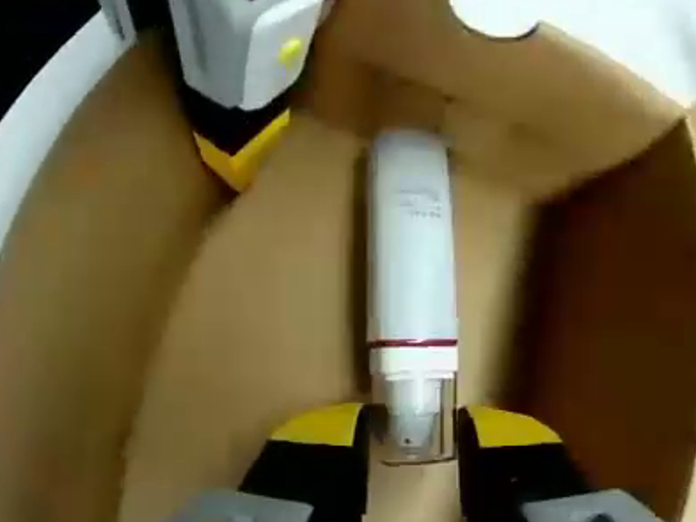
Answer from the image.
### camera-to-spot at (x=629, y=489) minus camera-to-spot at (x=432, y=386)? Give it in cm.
-4.7 cm.

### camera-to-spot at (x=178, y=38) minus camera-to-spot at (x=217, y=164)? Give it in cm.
-4.9 cm.

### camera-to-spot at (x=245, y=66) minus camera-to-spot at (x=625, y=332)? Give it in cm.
-2.2 cm.

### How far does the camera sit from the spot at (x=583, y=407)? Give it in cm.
9.7 cm.

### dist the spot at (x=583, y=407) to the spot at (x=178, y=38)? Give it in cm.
15.5 cm.

